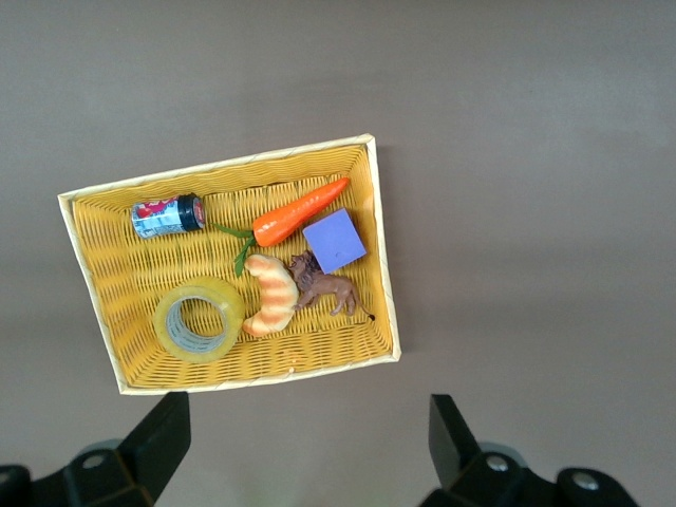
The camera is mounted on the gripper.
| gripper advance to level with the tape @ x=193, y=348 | 384 mm. |
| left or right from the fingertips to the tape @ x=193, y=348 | Left. |
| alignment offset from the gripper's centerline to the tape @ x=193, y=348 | 186 mm to the left / 112 mm down. |
